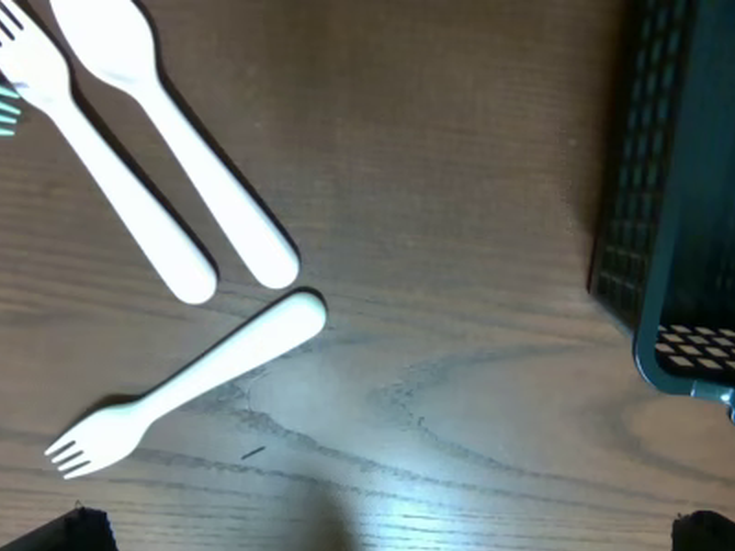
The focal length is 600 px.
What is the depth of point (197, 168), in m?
0.272
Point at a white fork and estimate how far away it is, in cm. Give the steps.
Position in the image: (105, 438)
Endpoints: (57, 465), (324, 306)
Size in the image = sqrt((324 - 57)**2 + (465 - 306)**2) = 311 px
Real size ~ 15.9 cm
Depth = focal length * real size / size in the image = 600 * 15.9 / 311 = 30.7 cm
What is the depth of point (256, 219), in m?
0.278
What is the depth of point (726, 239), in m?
0.292
